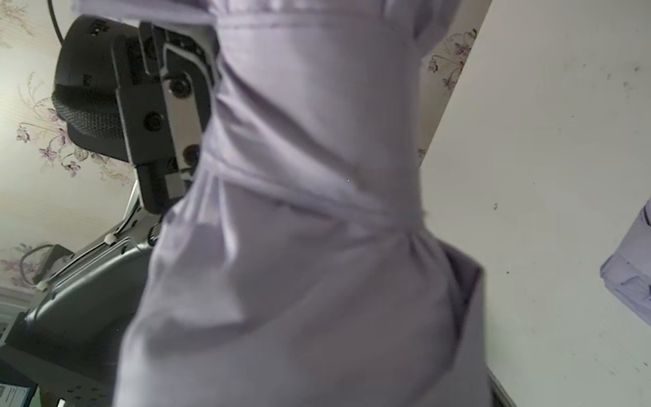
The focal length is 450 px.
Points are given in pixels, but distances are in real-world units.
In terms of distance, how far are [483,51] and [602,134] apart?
0.857 ft

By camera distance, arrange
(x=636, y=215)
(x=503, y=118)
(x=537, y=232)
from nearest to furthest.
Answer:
(x=636, y=215) → (x=537, y=232) → (x=503, y=118)

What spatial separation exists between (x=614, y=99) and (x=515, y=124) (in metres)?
0.12

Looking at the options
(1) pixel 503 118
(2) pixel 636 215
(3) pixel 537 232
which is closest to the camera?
(2) pixel 636 215

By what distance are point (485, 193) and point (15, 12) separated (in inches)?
25.99

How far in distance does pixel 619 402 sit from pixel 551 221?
15.0 cm

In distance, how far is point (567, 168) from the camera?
436mm

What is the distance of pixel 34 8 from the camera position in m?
0.59

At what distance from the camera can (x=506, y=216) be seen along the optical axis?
1.640ft

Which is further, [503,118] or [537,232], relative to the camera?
[503,118]

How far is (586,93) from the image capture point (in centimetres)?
43.6

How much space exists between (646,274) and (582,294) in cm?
8.6

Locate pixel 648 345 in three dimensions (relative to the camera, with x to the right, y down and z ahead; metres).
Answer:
(0.232, 0.092, 0.336)

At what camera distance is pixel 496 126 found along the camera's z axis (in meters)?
0.55

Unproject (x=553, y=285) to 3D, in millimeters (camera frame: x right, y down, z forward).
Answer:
(209, 67, 422)

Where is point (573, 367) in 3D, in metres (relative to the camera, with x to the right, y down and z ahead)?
(0.203, 0.121, 0.386)

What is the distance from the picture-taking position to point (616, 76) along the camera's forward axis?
1.338 ft

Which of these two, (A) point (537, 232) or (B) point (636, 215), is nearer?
(B) point (636, 215)

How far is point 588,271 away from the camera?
0.39 metres

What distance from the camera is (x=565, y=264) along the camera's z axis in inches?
16.37

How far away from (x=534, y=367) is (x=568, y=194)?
0.492 feet

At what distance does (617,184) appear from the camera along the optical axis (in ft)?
1.26
